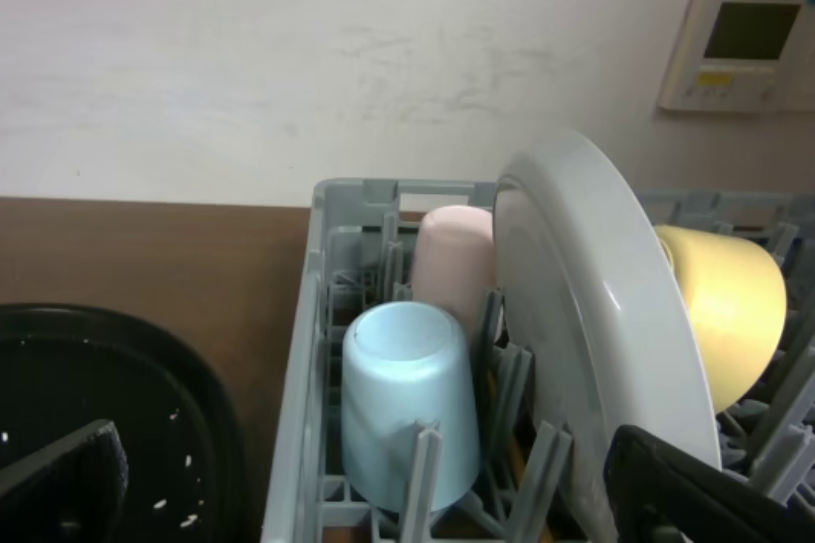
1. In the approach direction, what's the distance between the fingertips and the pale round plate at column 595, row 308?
Roughly 5.3 cm.
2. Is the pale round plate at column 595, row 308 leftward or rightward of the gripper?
Right.
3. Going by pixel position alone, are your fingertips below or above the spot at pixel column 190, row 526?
Above.
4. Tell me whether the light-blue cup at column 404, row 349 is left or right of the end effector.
Right.
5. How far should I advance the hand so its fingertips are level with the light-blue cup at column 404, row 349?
Roughly 11.0 cm.
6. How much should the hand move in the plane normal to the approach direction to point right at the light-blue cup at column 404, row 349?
2.0 cm right, 5.2 cm down.
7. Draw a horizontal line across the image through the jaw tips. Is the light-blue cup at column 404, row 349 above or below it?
Above.
